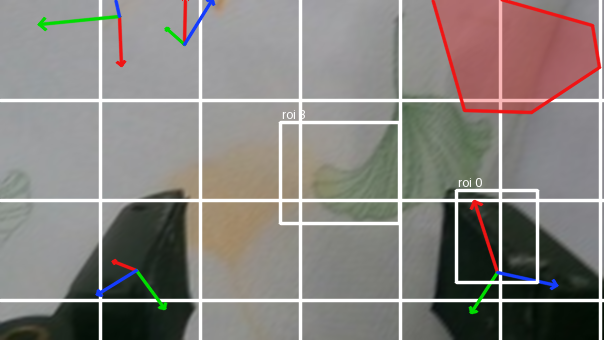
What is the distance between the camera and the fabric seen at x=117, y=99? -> 6.6 inches
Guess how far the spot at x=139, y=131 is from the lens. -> 6.4 inches
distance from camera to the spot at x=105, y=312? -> 2.7 inches
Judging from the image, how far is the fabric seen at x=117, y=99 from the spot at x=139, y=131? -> 0.6 inches
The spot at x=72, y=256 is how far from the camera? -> 5.8 inches
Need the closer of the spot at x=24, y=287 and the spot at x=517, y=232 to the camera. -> the spot at x=517, y=232
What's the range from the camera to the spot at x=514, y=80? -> 6.0 inches
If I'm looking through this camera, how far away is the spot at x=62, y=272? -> 5.7 inches
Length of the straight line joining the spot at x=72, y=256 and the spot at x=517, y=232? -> 4.3 inches
